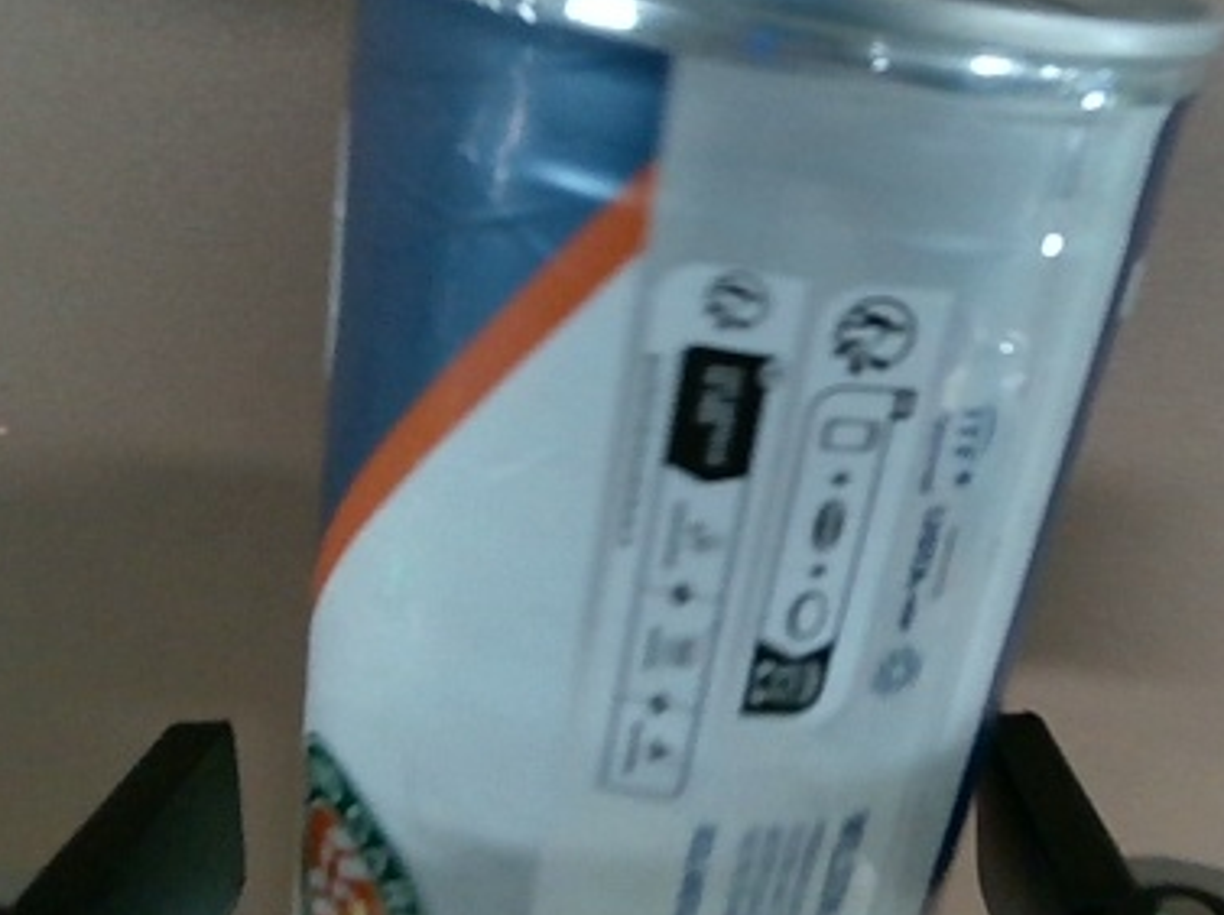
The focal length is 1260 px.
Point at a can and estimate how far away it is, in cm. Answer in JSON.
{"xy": [745, 212], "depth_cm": 8.6}
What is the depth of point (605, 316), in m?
0.089
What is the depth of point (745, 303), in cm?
8.8
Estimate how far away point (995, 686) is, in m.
0.123
